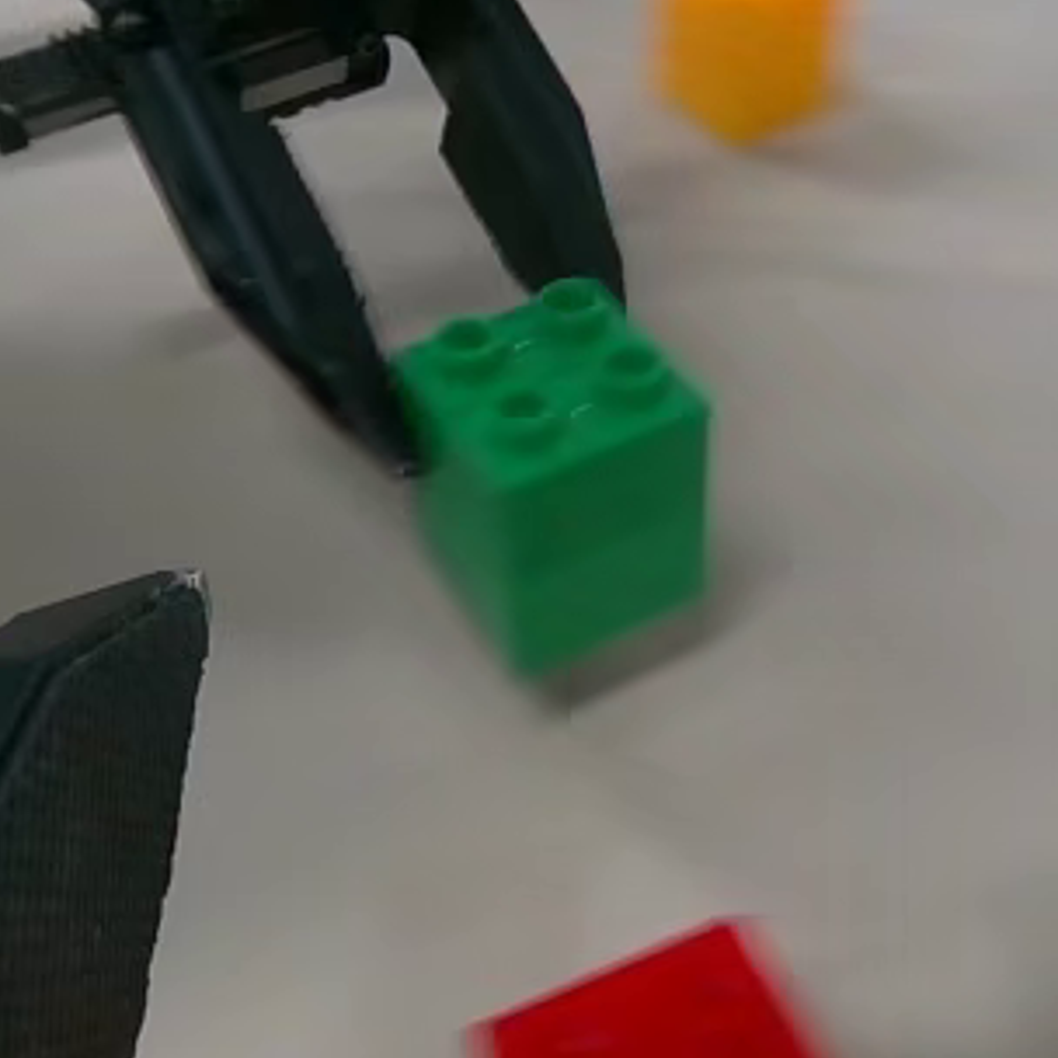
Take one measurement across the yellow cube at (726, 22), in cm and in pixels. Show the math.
Physical size ≈ 3.9 cm
Edge pixels: (656, 22), (840, 22)
Size in the image = 840 - 656 = 184 px
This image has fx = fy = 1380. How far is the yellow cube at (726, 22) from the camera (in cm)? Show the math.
Depth = focal length × physical size / size in the image = 1380 × 3.9 / 184 = 29.2 cm
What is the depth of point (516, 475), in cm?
17.1
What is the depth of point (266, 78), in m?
0.219
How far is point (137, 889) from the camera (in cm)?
8.5
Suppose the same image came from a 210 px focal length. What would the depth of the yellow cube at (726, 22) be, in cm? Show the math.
Depth = focal length × physical size / size in the image = 210 × 3.9 / 184 = 4.5 cm
